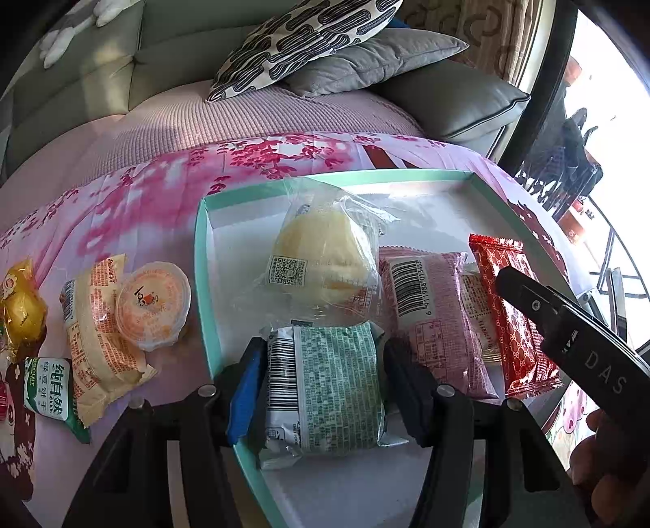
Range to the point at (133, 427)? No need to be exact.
2 inches.

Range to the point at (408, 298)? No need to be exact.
5 inches.

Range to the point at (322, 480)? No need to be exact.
4 inches.

